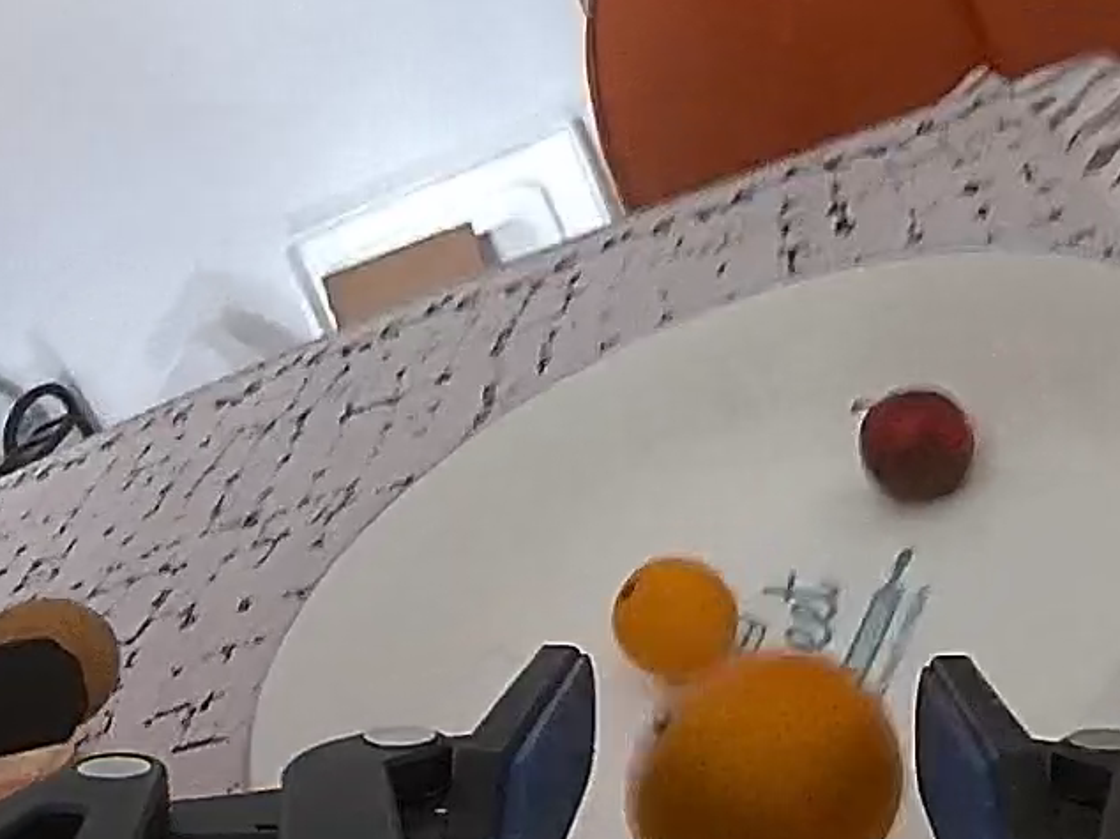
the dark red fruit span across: 1.0 in
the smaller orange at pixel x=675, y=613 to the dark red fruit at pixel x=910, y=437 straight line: 2.6 in
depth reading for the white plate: 9.5 in
